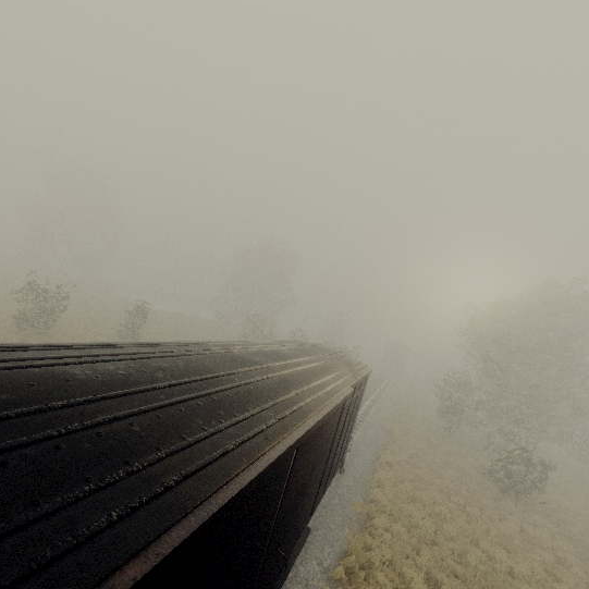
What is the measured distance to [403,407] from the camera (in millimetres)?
34369

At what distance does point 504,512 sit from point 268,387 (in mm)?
17696

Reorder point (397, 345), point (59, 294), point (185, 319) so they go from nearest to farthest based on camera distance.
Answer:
point (59, 294), point (185, 319), point (397, 345)

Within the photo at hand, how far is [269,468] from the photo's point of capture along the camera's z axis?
135 inches

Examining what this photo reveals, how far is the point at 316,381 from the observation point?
7306 mm

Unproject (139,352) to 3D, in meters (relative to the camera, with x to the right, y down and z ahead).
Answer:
(-2.26, 0.85, 4.97)

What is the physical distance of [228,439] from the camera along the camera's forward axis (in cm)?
345

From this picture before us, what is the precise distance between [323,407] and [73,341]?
22.4 meters

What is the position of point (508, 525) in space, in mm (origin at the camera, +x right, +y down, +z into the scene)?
(9333, 10116, 15802)

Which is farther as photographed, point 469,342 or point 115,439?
point 469,342

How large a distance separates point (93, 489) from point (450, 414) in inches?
1121

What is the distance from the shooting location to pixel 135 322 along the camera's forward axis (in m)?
26.7

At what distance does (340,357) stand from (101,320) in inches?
1034

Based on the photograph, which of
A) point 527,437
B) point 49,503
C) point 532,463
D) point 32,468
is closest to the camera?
point 49,503

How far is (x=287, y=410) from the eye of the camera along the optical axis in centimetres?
492

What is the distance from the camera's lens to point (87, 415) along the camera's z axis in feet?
8.97

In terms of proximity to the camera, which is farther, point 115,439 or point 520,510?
point 520,510

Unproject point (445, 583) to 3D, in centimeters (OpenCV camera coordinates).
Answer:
(450, 866, 1073)

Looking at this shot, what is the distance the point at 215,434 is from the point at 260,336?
3132cm

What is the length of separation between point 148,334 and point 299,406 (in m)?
29.4

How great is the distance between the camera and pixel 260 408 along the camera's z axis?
4.50m

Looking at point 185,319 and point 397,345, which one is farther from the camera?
point 397,345
